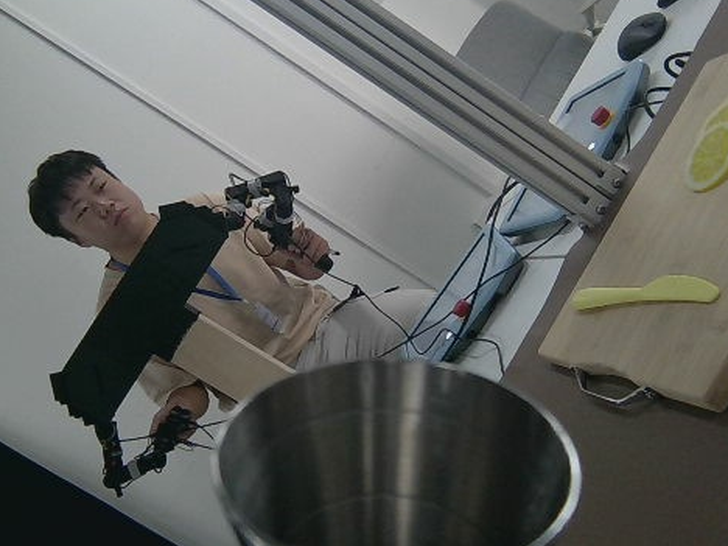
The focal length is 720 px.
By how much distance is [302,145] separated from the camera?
8.738 ft

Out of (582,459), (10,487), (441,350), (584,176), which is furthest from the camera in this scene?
(10,487)

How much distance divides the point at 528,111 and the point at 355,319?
3.231ft

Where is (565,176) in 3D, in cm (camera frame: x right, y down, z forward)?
(20.1, -9.7, 73.7)

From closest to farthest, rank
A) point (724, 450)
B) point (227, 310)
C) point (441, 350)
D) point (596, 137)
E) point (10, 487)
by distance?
point (724, 450) → point (596, 137) → point (441, 350) → point (227, 310) → point (10, 487)

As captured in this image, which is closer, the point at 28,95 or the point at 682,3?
the point at 682,3

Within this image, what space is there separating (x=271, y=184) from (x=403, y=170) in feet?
4.801

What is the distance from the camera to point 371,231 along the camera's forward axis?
2.714m

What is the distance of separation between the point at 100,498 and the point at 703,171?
231.9 cm

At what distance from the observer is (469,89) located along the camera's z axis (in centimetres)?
72.0

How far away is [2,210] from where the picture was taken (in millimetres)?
2407

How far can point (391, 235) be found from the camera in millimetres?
2733

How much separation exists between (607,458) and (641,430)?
3.3 cm

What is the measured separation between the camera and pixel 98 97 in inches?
98.44

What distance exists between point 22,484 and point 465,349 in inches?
70.98

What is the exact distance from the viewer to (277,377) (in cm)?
130.9

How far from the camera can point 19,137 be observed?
2434 millimetres

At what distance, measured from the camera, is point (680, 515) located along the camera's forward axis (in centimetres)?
43.7

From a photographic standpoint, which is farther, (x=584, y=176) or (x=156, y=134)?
(x=156, y=134)

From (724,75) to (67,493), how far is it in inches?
90.73

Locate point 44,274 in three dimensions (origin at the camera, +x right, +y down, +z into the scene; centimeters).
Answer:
(-109.5, 0.5, 242.1)

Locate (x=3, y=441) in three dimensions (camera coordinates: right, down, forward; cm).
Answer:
(-120.6, 56.4, 236.1)

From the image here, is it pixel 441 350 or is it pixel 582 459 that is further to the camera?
pixel 441 350
